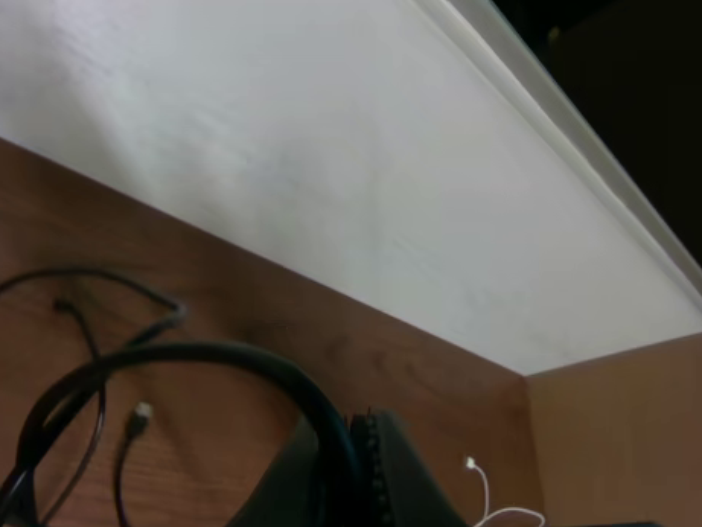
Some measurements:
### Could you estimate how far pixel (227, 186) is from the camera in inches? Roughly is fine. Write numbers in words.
twenty inches

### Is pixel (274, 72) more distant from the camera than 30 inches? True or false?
false

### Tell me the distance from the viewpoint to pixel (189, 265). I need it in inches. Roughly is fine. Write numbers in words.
twenty-two inches

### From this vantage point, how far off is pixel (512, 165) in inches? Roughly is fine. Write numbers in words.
nineteen inches

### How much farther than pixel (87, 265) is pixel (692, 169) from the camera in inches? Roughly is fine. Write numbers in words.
seven inches

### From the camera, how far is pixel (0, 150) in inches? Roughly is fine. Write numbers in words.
eighteen inches

